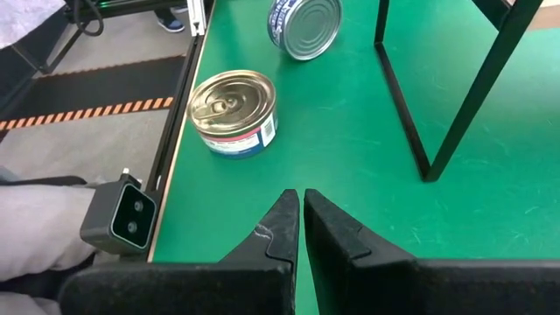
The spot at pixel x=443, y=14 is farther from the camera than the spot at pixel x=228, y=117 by 122 millimeters.
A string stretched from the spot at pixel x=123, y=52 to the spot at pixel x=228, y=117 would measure 2200 millimeters.
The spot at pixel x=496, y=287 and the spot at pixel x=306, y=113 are 281 millimeters apart.
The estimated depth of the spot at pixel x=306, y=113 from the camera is 310 millimeters.
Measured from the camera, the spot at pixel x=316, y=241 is 84 millimeters away.
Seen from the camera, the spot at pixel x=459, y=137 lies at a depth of 190 millimeters.
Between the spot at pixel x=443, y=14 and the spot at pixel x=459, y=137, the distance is 282 millimeters.
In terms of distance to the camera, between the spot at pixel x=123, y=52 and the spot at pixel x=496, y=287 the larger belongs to the spot at pixel x=123, y=52.
